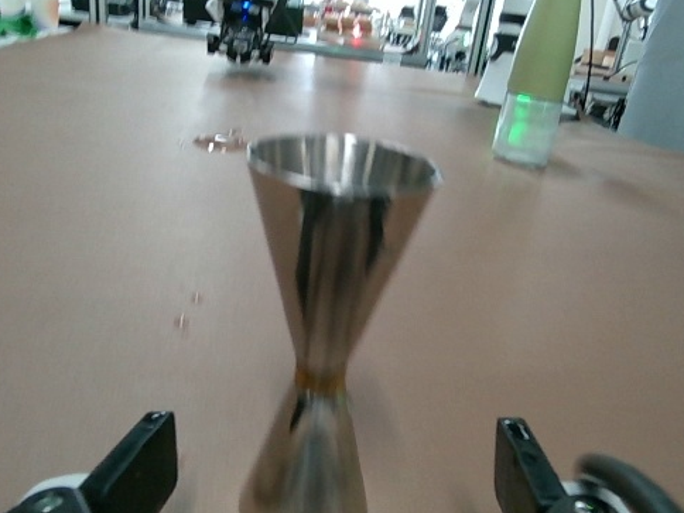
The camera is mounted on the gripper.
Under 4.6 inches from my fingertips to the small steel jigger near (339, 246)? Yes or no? yes
